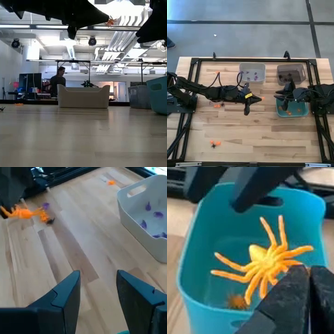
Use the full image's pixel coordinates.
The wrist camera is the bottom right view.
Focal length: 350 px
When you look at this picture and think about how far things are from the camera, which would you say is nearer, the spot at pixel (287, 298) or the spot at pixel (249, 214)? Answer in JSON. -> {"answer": "spot at pixel (287, 298)"}
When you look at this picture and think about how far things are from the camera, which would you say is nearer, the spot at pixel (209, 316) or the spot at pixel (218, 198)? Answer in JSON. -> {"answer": "spot at pixel (209, 316)"}
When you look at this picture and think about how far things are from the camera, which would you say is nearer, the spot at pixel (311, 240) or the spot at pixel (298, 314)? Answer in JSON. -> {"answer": "spot at pixel (298, 314)"}
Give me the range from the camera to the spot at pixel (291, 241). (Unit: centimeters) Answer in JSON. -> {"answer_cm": 46.6}
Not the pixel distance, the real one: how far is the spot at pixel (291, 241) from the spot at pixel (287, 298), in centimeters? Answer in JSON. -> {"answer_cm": 38.8}
